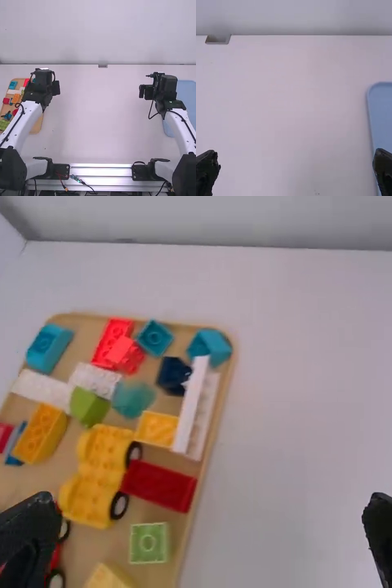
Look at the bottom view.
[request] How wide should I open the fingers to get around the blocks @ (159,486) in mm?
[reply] approx. 32 mm
